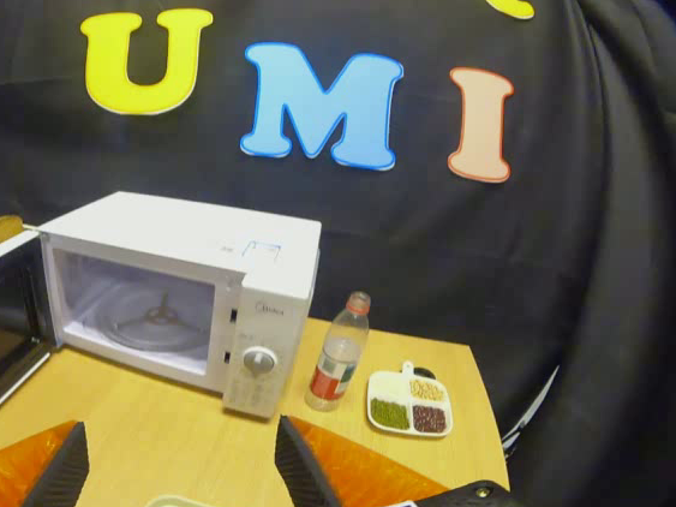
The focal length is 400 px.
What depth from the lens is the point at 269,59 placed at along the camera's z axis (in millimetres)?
751

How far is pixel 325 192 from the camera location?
857 mm

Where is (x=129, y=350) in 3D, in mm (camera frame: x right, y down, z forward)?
(-317, 176, 518)

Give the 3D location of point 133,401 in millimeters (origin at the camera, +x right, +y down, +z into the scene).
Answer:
(-286, 257, 475)

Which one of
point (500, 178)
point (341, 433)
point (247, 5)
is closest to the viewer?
point (341, 433)

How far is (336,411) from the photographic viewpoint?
0.59 meters

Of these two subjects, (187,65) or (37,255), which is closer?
(37,255)

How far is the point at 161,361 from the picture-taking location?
52.4 cm

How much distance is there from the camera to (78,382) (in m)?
0.47

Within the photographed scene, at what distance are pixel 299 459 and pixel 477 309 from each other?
3.032 ft

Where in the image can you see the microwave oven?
(178, 288)

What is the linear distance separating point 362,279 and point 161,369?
53.1 centimetres

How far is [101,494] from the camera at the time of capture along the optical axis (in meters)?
0.31

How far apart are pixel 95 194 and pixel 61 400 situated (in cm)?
60.7

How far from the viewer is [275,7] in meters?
0.71

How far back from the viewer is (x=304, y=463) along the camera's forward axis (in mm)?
115

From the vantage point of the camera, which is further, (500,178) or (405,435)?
(500,178)

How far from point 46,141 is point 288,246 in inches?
27.37
